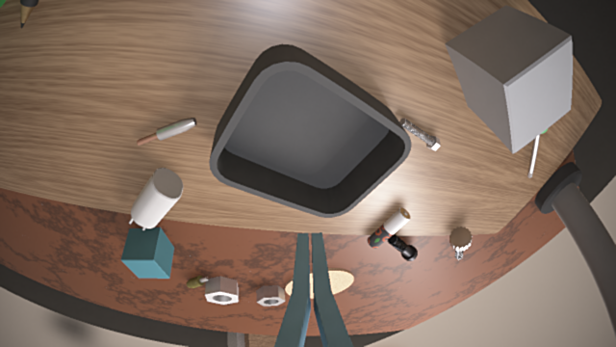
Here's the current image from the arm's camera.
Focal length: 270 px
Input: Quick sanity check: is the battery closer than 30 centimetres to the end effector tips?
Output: Yep.
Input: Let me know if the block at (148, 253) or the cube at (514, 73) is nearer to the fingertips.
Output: The cube.
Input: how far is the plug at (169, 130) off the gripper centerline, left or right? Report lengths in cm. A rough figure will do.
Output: Left: 8 centimetres.
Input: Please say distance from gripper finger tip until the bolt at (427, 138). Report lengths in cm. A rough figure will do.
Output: Roughly 12 centimetres.
